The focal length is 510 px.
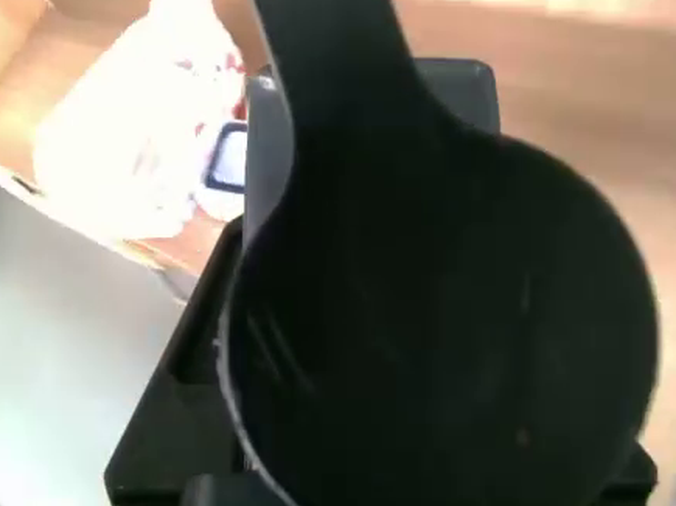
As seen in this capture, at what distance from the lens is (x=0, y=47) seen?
88.6 cm

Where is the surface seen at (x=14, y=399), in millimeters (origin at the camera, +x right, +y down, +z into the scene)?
(-985, 448, 1455)

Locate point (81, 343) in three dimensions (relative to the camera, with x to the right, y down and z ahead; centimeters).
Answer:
(-78.8, 27.9, 148.8)

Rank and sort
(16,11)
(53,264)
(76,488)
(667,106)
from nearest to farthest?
(667,106) < (16,11) < (76,488) < (53,264)

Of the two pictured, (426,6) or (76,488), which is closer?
(426,6)

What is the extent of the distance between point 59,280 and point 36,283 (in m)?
0.098

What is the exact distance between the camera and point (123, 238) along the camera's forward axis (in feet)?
2.051

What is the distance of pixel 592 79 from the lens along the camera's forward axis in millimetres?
573

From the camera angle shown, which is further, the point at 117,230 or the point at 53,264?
the point at 53,264

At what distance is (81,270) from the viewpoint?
161.8 centimetres

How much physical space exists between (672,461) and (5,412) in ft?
5.457

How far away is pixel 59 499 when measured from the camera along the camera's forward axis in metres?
1.295

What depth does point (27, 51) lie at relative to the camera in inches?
36.39

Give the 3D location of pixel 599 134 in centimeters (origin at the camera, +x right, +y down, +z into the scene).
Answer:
(26.6, -12.3, 54.4)

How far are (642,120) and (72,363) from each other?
4.982 feet

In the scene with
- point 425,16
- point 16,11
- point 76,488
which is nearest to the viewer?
point 425,16

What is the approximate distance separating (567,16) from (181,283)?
1186 mm

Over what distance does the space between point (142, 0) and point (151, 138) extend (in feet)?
1.149

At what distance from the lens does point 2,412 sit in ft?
4.743

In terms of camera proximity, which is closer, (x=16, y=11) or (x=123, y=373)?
(x=16, y=11)

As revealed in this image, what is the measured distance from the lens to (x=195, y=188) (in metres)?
0.617

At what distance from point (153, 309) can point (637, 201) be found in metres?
1.303

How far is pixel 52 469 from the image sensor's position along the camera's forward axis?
1334 mm
